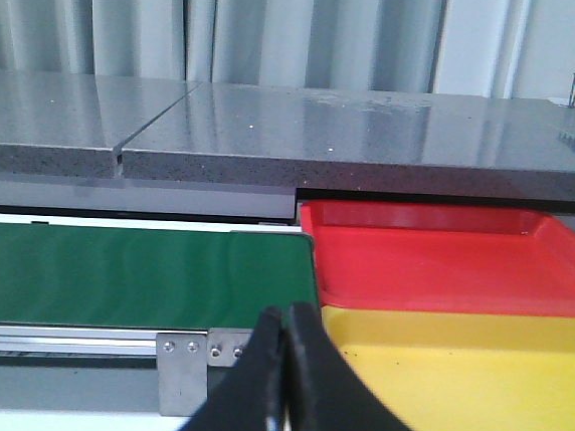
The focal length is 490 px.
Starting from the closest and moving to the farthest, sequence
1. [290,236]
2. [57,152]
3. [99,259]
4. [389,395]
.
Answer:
1. [389,395]
2. [99,259]
3. [290,236]
4. [57,152]

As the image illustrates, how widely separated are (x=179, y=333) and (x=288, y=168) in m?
0.326

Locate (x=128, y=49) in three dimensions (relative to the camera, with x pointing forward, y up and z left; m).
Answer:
(1.188, 0.399, 0.383)

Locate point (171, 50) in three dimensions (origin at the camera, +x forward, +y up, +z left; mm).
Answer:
(1152, 384, 271)

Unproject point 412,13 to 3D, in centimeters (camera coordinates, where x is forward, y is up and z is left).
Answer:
(115.0, 46.8, -29.0)

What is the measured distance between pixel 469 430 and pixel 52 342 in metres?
0.286

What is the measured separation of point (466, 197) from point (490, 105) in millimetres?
495

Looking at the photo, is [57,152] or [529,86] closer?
[57,152]

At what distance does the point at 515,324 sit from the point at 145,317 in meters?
0.302

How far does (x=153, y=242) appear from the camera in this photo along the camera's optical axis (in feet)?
1.436

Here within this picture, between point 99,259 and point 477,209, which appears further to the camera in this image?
point 477,209

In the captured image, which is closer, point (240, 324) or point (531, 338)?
point (240, 324)

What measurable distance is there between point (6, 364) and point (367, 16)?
103.4 centimetres

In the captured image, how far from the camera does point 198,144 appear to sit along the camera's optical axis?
645 mm

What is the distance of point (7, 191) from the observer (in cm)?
63.6

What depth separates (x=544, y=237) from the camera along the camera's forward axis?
0.624 metres

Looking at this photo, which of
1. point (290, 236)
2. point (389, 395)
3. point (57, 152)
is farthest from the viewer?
point (57, 152)

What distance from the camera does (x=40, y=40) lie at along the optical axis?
1.175 meters

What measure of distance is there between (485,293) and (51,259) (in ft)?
1.344

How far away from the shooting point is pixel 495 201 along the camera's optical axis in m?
0.650

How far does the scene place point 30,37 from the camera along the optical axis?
3.827 feet

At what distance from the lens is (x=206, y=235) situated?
17.90 inches

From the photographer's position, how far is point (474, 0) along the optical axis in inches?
43.79
